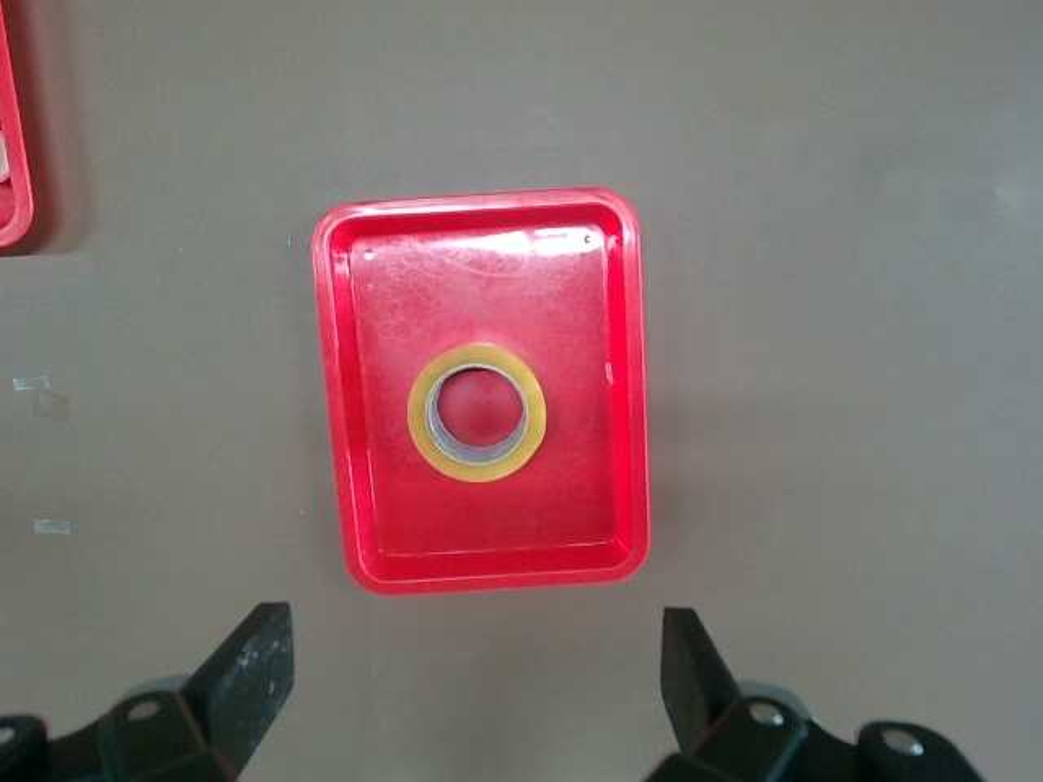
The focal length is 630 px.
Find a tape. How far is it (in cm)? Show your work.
Pixel: (458, 460)
Endpoints: (408, 412), (545, 412)
Span in the image = 545 − 408 = 137 px
True span ≈ 11.1 cm
Depth = focal length × true span / span in the image = 630 × 11.1 / 137 = 51.0 cm
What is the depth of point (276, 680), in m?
0.142
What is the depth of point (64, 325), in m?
0.547
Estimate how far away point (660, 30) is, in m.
0.516
